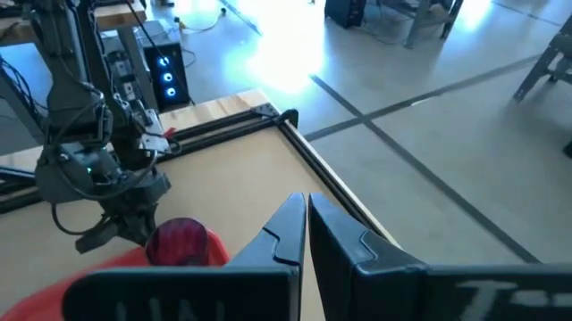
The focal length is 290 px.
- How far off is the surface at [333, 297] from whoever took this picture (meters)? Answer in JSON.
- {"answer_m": 0.075}
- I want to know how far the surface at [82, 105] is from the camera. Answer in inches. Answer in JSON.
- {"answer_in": 15.2}
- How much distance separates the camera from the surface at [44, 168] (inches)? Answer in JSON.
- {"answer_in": 14.7}
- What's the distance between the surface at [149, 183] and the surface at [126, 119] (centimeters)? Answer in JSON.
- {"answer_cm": 11.9}
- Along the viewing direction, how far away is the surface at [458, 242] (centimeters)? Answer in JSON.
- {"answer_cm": 151.0}
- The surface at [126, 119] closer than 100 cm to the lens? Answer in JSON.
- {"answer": true}
